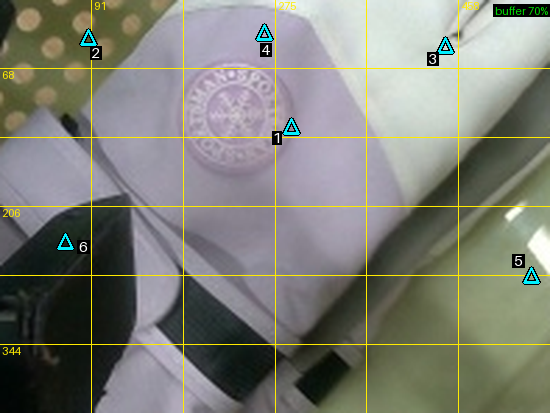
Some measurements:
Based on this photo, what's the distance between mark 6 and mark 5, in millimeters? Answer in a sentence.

Between mark 6 and mark 5, the distance is 159 millimeters.

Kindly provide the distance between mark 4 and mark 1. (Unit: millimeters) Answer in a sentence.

In the real scene, mark 4 and mark 1 are separated by 27 millimeters, point to point.

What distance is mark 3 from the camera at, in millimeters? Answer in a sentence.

Relative to the camera, mark 3 sits at a depth of 161 millimeters.

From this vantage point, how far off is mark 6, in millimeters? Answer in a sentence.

In this image, the depth of mark 6 is roughly 85 millimeters.

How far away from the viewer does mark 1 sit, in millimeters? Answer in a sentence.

Measured from the camera, mark 1 is 163 millimeters away.

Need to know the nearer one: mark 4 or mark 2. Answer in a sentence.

When mark 4 and mark 2 are compared by distance to the camera, the closer is mark 4.

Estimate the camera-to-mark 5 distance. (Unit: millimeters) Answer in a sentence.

The distance from the camera to mark 5 is 196 millimeters.

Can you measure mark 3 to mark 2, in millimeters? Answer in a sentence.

The direct distance between mark 3 and mark 2 works out to 143 millimeters.

